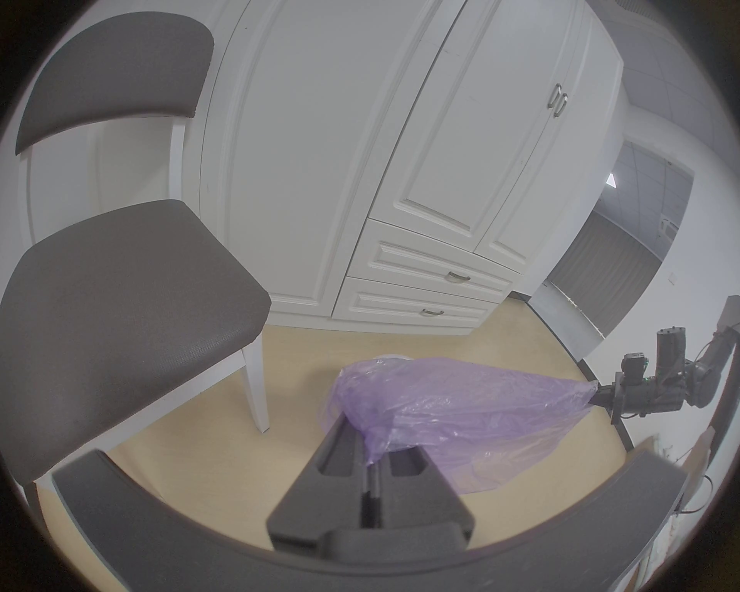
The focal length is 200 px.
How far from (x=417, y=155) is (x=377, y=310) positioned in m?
0.50

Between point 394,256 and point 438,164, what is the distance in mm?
273

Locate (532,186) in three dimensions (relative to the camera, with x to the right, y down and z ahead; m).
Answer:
(0.542, -0.367, 0.494)

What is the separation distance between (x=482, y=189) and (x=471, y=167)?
78mm

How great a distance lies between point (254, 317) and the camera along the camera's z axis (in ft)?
0.53

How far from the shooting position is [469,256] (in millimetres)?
637

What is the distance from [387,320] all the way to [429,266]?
0.27 metres

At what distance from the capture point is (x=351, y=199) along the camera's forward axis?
0.44 meters

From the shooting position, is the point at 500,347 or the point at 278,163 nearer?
the point at 278,163

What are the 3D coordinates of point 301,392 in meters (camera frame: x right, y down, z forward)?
(-0.198, 0.277, 0.526)

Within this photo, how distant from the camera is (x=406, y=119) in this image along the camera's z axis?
0.34m

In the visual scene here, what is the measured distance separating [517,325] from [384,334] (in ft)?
4.37

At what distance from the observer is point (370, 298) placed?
2.198ft

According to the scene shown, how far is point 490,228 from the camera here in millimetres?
580

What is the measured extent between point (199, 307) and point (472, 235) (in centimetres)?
68.5

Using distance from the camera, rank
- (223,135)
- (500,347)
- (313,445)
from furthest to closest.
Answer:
(500,347), (313,445), (223,135)

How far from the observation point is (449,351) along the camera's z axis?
0.90 m

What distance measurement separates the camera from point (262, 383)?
0.866ft

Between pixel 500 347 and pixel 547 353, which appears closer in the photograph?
pixel 500 347

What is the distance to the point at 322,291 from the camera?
0.60 metres

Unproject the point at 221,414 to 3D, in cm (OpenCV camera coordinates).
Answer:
(-37.6, 29.7, 38.6)

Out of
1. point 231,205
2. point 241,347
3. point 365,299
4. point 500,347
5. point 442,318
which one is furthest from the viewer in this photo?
point 500,347

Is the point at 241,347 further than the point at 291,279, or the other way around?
the point at 291,279
